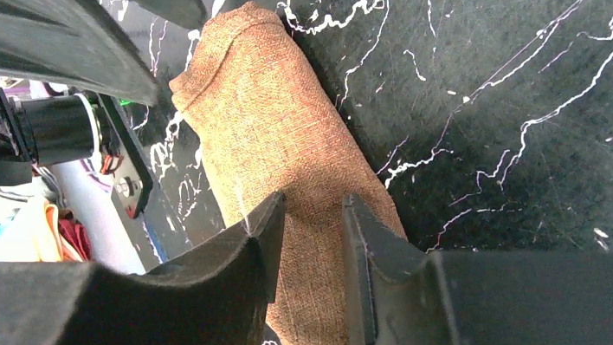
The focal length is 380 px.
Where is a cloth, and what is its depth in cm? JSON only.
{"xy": [252, 101], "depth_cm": 15.4}
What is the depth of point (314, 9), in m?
0.157
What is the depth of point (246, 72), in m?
0.154
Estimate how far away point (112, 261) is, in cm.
47.1
